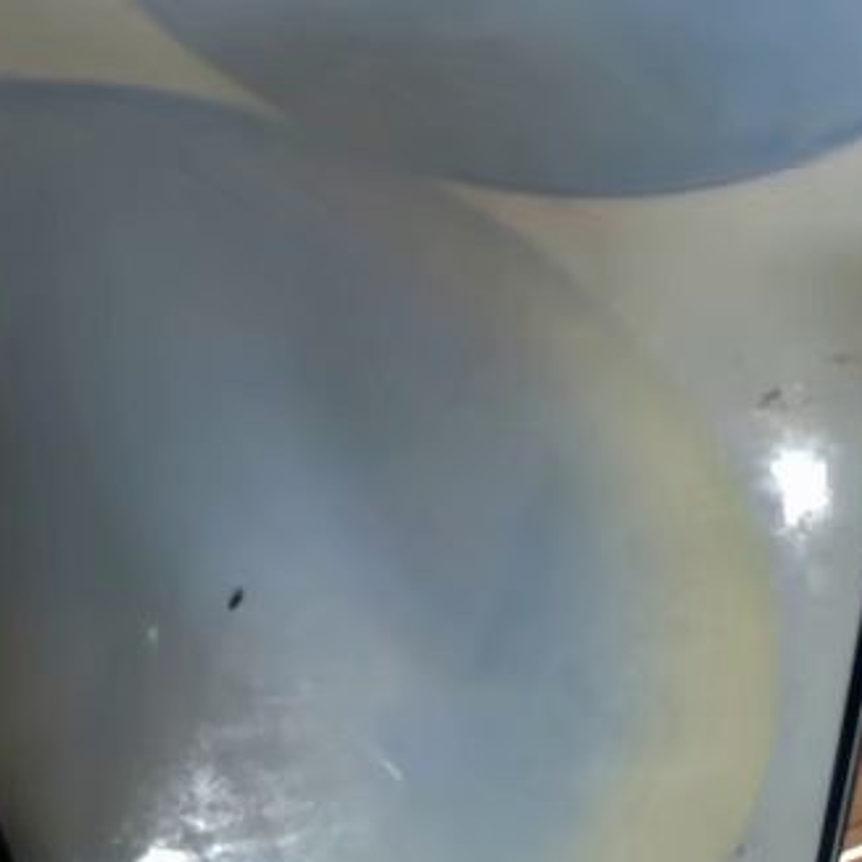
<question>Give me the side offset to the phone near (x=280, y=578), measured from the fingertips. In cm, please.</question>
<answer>1.8 left</answer>
